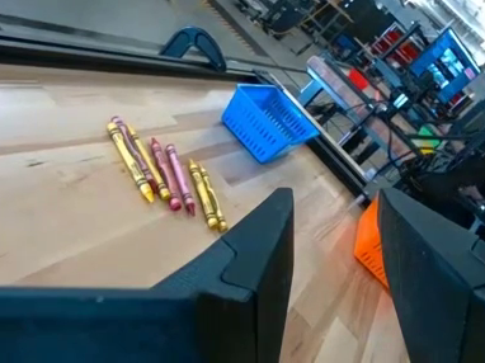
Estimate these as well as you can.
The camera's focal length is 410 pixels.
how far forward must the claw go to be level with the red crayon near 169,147 Around 29.6 centimeters
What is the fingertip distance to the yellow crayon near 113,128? Around 32.9 centimeters
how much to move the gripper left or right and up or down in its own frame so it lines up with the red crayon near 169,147 Left by 14.9 centimeters; down by 9.8 centimeters
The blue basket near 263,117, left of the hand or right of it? Left
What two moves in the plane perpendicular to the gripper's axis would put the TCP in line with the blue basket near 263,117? Left by 6.5 centimeters; down by 10.5 centimeters
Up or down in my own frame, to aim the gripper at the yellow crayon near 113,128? Down
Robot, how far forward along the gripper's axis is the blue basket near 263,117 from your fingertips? Around 42.7 centimeters
